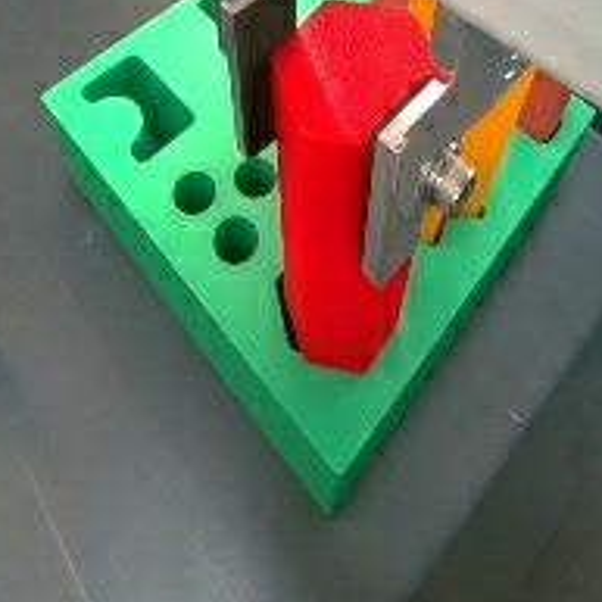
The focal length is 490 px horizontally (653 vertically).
what depth is point <391, 366> at
[centimeters] -> 21.1 cm
If I'm looking through this camera, how far away is point <550, 10> in centimeters? -> 6.5 cm
Estimate the distance that separates point <550, 10> and point <550, 223>. [centimeters] -> 27.6 cm
Please compute the straight-line distance between point <263, 432> and point <391, 366>. [centimeters] -> 7.3 cm
Point <550, 223> nearer to the lens than point <95, 397>? Answer yes or no. -> no
